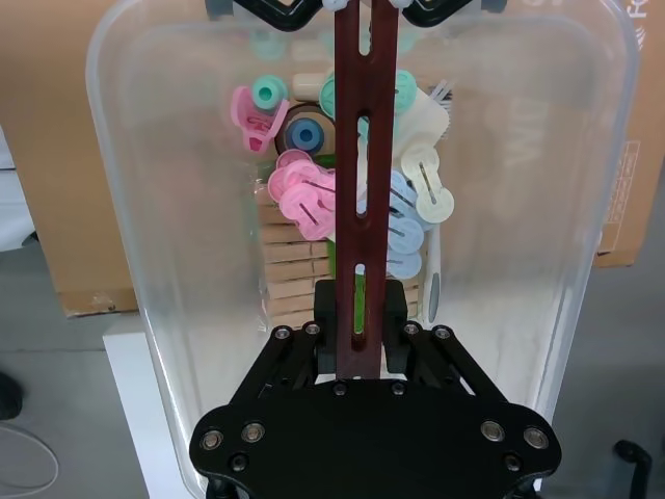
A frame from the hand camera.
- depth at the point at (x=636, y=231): 46.3 centimetres
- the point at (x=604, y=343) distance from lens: 111.8 centimetres
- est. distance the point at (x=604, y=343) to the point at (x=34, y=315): 146.8 centimetres
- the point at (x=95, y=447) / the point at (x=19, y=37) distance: 110.2 centimetres
